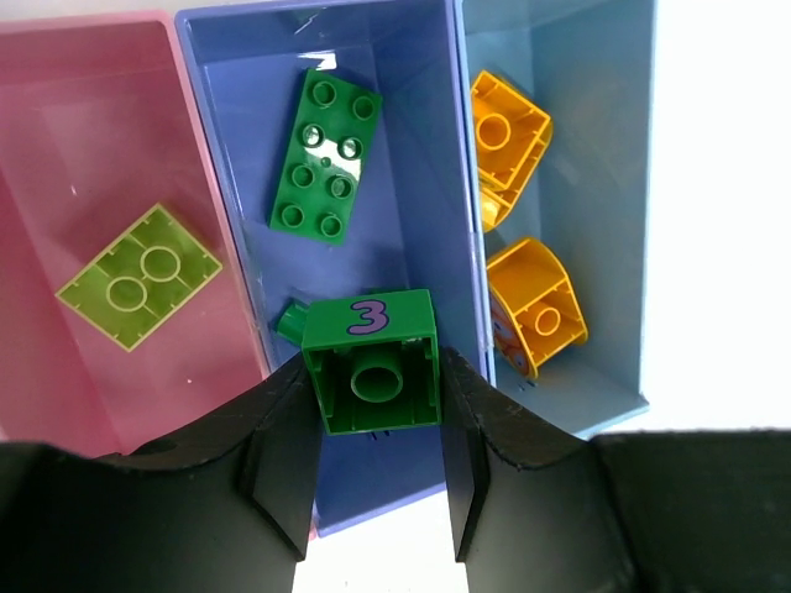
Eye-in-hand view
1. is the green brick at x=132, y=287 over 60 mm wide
nope
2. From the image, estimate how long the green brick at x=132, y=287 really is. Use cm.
Around 4.7 cm long.
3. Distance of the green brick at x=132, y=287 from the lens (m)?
Depth: 0.173 m.
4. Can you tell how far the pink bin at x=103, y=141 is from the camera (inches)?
The depth is 6.9 in.
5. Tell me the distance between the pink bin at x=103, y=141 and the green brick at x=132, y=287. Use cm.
Roughly 5.4 cm in a straight line.
